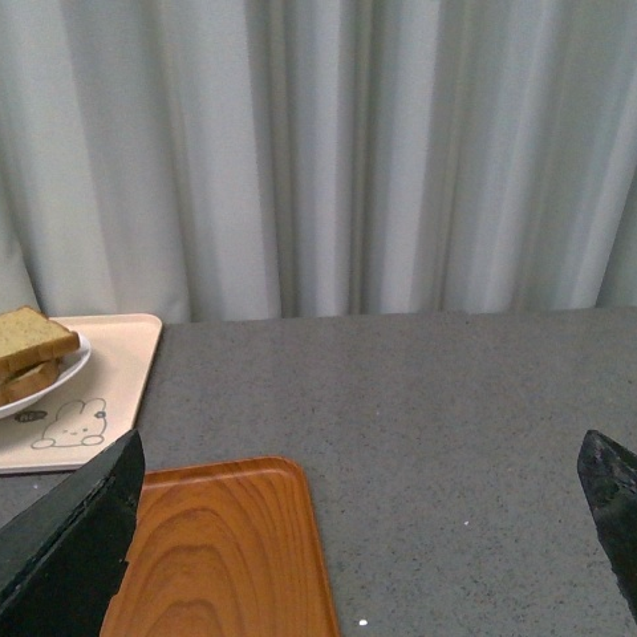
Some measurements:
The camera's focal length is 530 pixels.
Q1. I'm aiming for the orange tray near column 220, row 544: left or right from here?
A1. left

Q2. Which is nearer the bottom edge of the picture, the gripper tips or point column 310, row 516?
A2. point column 310, row 516

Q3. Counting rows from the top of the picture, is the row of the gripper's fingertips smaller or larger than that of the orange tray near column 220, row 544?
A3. smaller

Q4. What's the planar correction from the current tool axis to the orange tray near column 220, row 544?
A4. left 2.9 inches, down 11.0 inches

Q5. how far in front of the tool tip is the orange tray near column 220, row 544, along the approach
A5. approximately 7.5 inches

